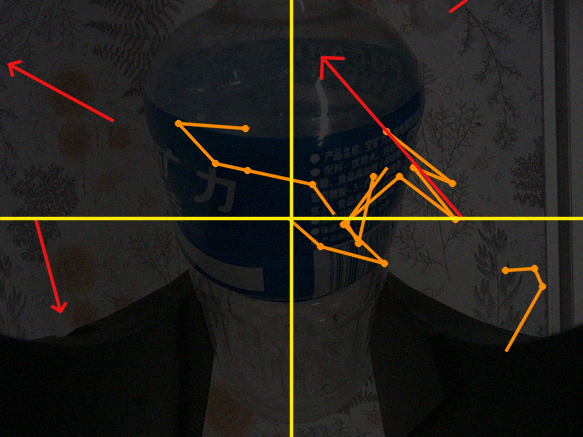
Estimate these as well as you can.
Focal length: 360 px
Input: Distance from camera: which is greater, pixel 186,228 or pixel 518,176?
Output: pixel 518,176
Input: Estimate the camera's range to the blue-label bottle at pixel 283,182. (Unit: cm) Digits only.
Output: 6.4
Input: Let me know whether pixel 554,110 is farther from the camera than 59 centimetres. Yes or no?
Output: No.
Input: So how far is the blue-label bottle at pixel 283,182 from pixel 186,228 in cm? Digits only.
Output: 2.9
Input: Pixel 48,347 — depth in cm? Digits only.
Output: 4.6
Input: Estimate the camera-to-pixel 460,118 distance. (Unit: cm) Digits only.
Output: 27.1
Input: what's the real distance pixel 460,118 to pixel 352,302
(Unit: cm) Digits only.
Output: 23.4
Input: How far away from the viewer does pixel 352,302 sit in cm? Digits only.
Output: 9.3
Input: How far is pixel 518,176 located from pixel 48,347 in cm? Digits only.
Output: 30.8
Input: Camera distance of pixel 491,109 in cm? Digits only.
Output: 26.9
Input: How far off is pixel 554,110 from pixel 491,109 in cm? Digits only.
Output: 4.6
